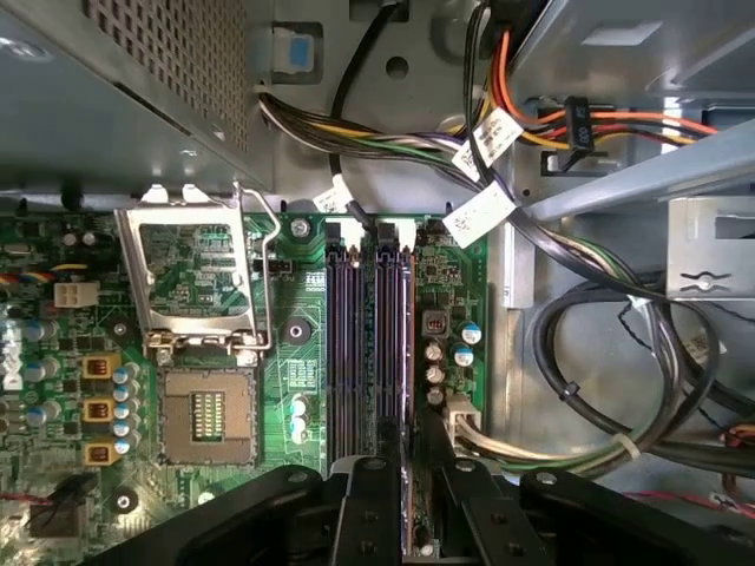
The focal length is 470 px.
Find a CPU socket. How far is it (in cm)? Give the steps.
Position in the image: (207, 420)
Endpoints: (161, 417), (255, 417)
Apparent size = 255 − 161 = 94 px
Real size ≈ 4.0 cm
Depth = focal length × real size ÷ apparent size = 470 × 4.0 ÷ 94 = 20.0 cm
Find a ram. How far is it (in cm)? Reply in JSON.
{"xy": [406, 387], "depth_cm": 17.2}
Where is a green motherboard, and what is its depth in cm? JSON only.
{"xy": [295, 354], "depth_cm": 19.8}
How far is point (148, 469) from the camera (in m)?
0.200
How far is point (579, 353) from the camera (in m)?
0.214
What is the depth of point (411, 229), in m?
0.179
